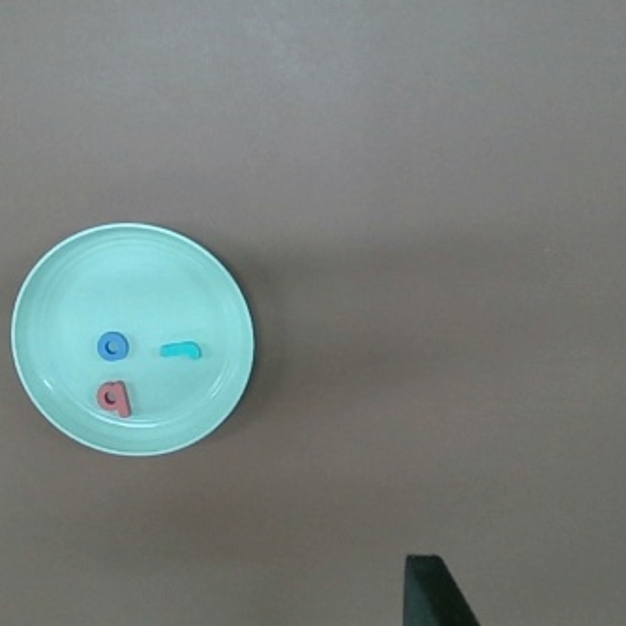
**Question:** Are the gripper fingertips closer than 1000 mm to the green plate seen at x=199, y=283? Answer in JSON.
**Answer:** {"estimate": true}

